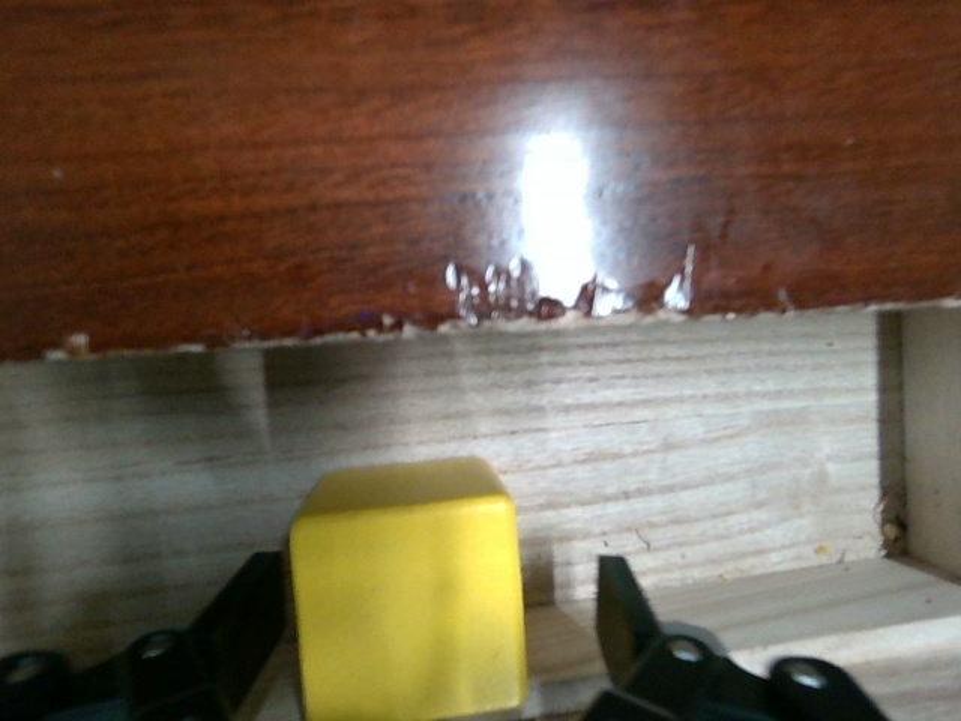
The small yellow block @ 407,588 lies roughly 43 millimetres from the fingertips.
